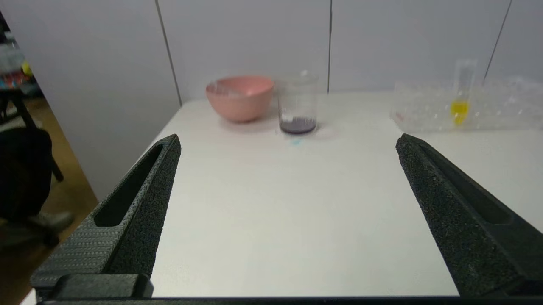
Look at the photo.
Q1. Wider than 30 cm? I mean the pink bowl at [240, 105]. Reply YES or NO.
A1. NO.

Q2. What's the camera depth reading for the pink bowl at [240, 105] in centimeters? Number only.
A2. 54.8

